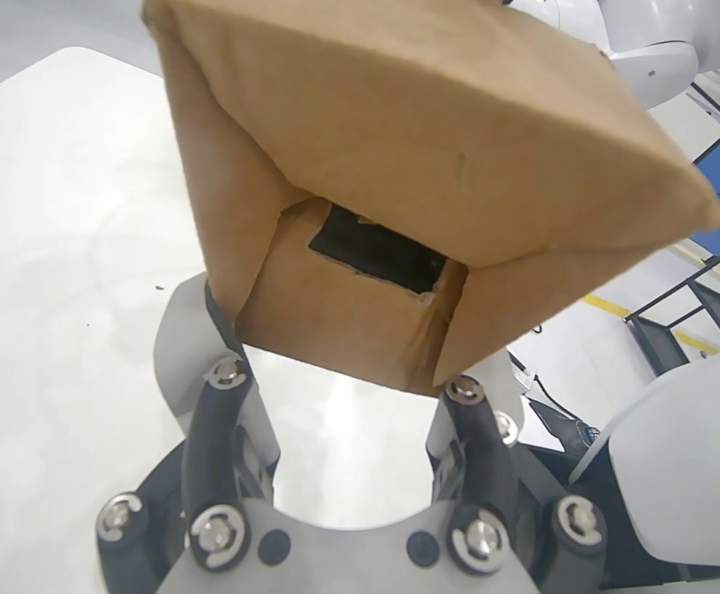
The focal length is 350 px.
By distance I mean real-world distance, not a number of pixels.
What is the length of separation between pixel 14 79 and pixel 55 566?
1.638 ft

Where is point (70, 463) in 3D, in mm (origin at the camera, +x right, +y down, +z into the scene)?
(-177, 101, 197)

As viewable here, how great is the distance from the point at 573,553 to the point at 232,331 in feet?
0.305

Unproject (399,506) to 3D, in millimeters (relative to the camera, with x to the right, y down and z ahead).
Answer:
(32, 169, 276)

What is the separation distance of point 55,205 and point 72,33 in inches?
77.53

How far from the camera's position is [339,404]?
0.309 metres

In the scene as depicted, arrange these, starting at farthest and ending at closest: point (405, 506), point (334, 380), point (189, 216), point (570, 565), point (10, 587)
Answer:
point (189, 216) > point (334, 380) > point (405, 506) > point (10, 587) > point (570, 565)

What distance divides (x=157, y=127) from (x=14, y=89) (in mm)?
153

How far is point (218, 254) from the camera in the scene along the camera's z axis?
8.3cm

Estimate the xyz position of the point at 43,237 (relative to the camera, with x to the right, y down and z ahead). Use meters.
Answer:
(-0.263, -0.049, 0.272)

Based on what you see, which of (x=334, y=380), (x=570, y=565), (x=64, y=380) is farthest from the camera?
(x=334, y=380)

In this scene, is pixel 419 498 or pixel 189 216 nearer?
pixel 419 498

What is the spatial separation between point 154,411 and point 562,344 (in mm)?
1773

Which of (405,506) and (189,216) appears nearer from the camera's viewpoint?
(405,506)

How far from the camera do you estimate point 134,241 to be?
30.9 centimetres

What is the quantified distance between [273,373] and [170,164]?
0.276m

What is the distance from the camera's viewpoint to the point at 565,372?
4.947 feet

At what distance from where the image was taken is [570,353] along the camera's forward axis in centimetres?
161.1

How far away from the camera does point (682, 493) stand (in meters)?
0.309

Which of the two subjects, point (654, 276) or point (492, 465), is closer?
point (492, 465)

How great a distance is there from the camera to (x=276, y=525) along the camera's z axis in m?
0.060

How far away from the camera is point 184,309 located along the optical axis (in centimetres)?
9.6

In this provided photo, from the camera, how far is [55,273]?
0.855ft
